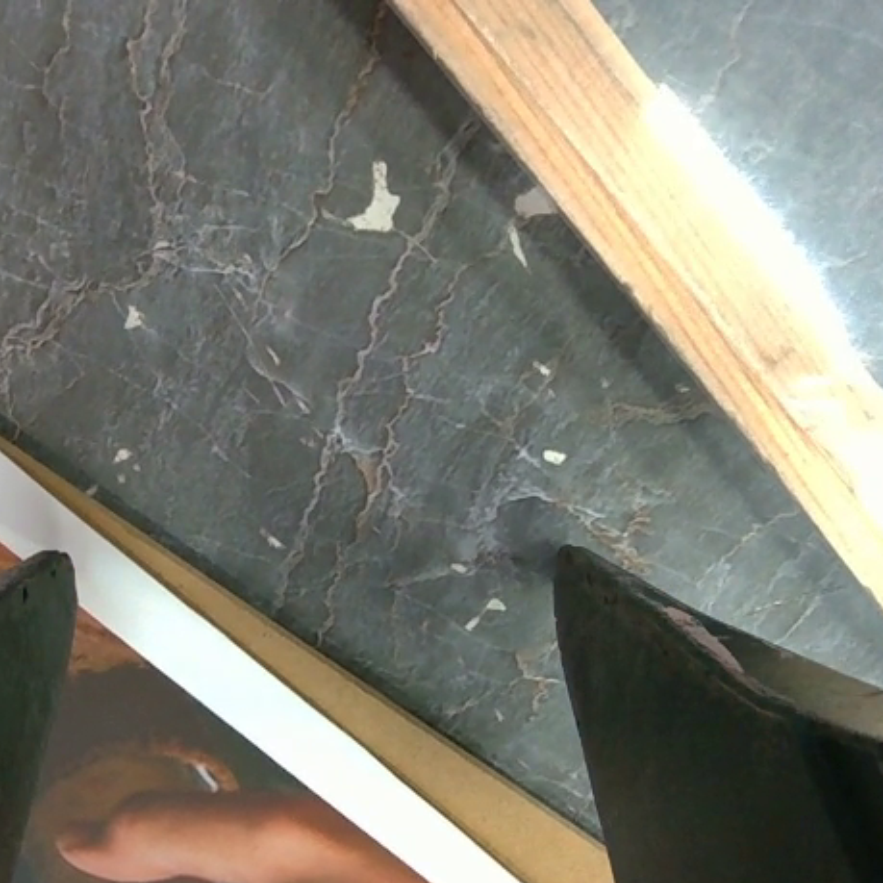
Query: Is the plain brown cardboard sheet located at (543, 847) positioned less than 8 in from the arm's fingertips?
Result: Yes.
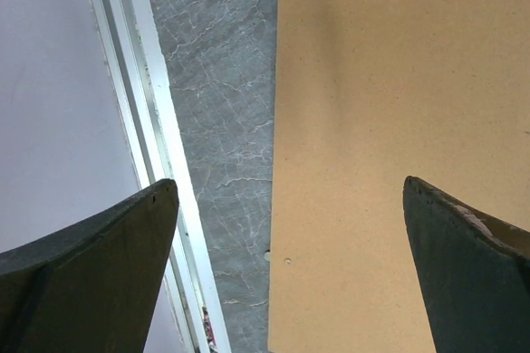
Query: Is the brown cardboard sheet located at (475, 31) positioned less than 10 in from the arm's fingertips?
Result: Yes.
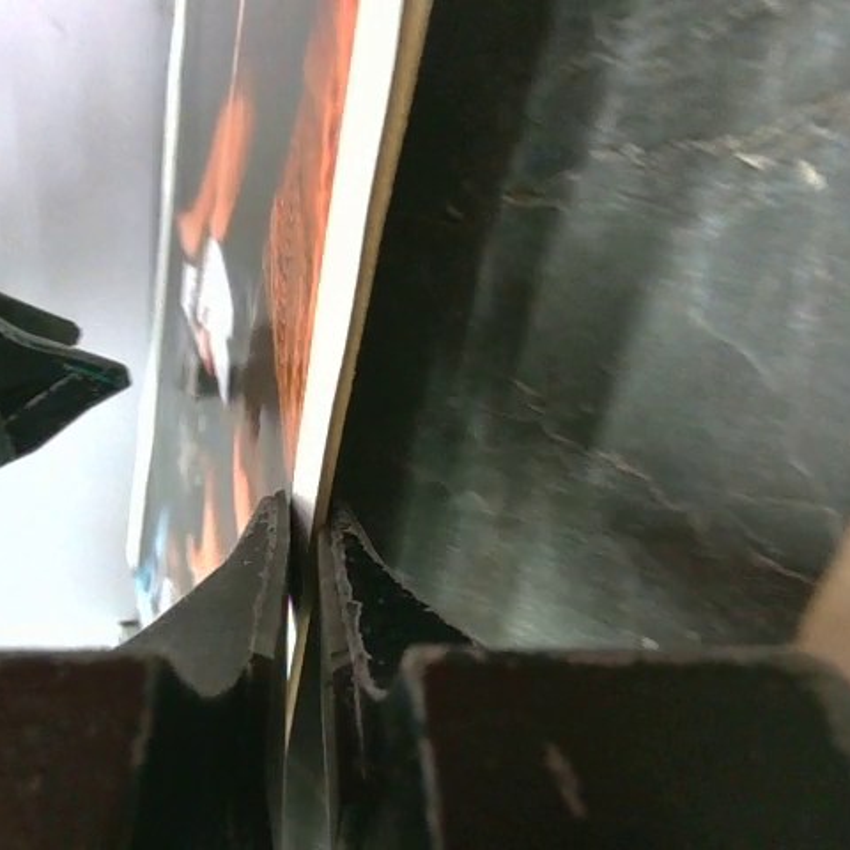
Query: Is the board located at (278, 158) positioned less than 2 in from the arm's fingertips?
Result: No.
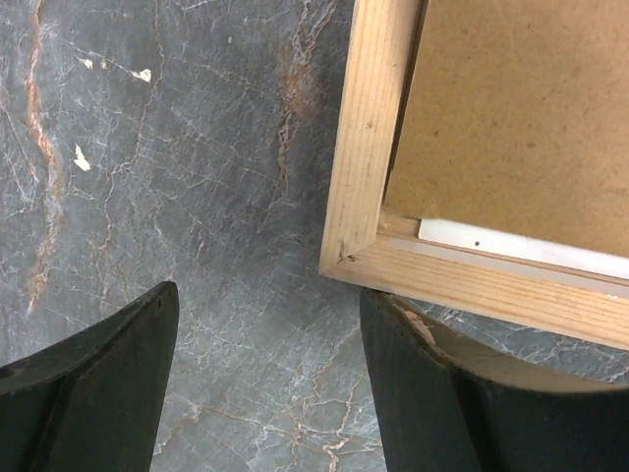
Query: Is the brown cardboard sheet located at (540, 147) positioned less than 9 in from the arm's fingertips?
Result: Yes.
